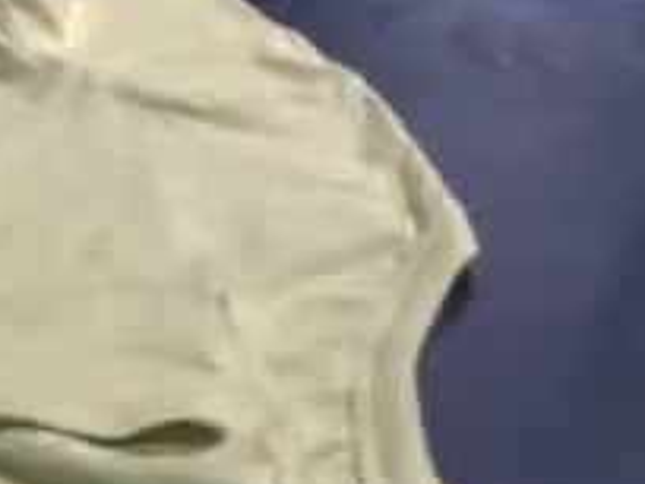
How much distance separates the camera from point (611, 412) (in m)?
0.307

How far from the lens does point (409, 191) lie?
394 mm

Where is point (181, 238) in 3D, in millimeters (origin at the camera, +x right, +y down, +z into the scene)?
(-50, 0, 365)

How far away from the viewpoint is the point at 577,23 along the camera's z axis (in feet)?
1.794

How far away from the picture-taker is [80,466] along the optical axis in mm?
257

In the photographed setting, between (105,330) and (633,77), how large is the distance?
0.963ft

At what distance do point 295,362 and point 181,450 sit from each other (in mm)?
56

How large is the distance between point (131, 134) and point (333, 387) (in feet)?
0.570

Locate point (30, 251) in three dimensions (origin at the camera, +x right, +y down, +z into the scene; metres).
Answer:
(-0.101, 0.004, 0.356)

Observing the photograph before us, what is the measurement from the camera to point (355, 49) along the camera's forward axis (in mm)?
516

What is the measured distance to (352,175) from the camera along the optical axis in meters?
0.410

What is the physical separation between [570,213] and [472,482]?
0.487 feet

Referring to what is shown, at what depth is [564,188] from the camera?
41.4 centimetres

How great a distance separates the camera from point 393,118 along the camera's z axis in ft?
1.420

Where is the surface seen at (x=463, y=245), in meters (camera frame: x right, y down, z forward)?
(0.047, 0.002, 0.362)

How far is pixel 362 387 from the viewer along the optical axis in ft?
0.983

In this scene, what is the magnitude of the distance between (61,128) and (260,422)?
0.200 meters

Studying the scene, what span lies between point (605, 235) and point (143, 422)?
19.3 centimetres
